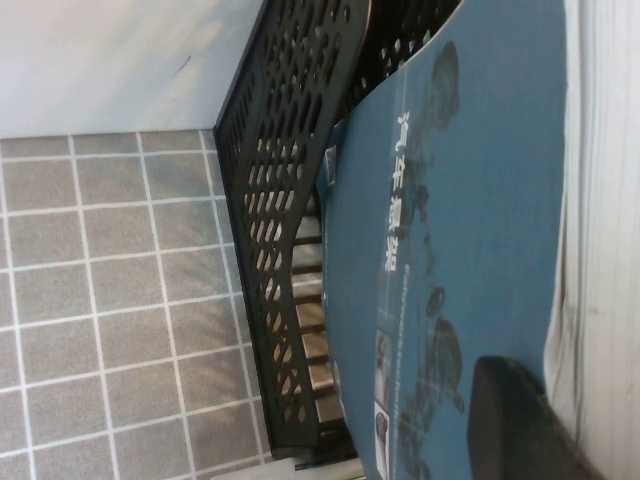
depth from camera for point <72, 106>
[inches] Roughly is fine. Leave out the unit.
17

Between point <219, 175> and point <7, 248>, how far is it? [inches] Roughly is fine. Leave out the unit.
7

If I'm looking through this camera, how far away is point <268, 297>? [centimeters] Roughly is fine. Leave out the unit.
41

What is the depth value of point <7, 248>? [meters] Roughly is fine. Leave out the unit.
0.43

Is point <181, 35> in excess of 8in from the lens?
yes

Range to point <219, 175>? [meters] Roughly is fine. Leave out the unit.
0.50

